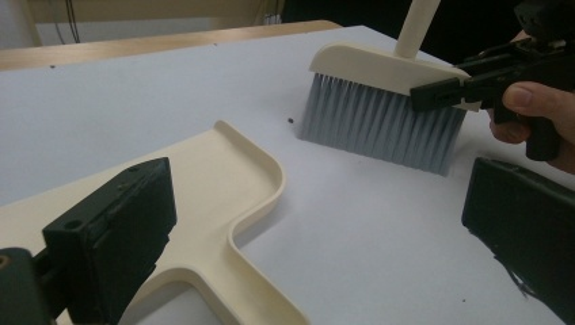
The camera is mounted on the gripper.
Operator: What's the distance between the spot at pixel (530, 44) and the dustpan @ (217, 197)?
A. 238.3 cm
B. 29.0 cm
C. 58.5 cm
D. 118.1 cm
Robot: B. 29.0 cm
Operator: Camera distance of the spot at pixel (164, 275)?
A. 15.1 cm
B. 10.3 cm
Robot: A. 15.1 cm
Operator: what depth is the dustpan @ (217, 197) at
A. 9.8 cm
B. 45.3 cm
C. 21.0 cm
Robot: C. 21.0 cm
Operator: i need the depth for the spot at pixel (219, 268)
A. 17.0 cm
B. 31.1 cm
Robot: A. 17.0 cm
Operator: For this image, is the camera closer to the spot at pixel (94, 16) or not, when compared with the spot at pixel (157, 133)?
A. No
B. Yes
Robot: A. No
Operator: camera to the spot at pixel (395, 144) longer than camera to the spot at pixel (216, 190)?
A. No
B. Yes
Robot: B. Yes
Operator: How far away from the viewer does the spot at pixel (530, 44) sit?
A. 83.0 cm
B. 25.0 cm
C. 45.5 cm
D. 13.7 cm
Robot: B. 25.0 cm
